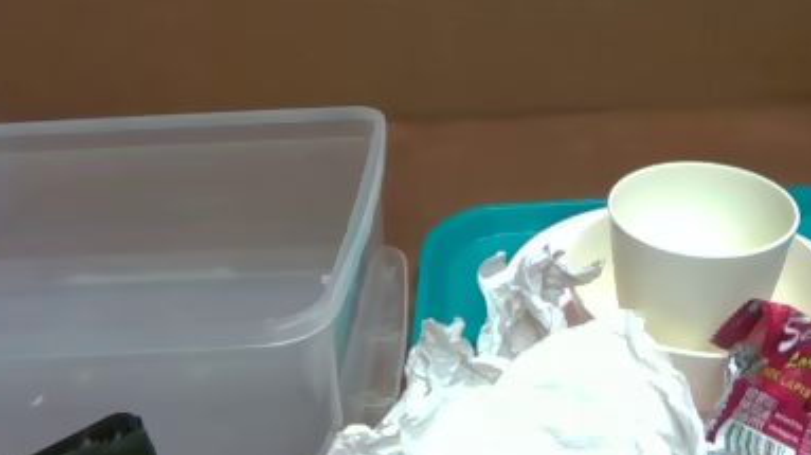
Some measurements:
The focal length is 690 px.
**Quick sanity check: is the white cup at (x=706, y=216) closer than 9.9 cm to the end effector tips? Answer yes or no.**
No

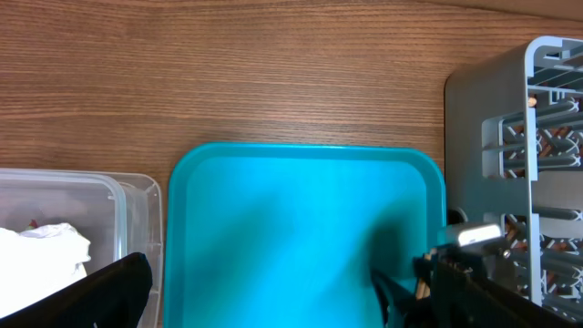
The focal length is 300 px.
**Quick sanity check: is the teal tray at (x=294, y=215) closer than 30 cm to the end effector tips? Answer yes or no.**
Yes

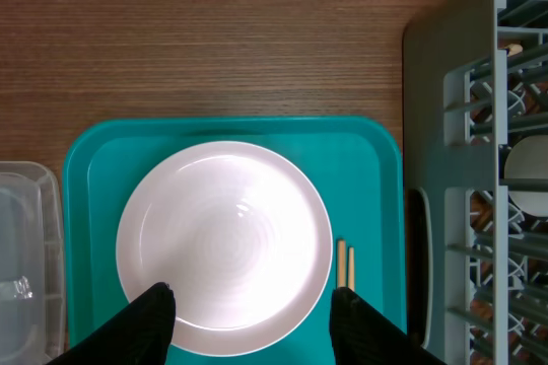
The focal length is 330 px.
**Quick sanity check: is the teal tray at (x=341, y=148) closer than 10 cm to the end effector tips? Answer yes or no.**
No

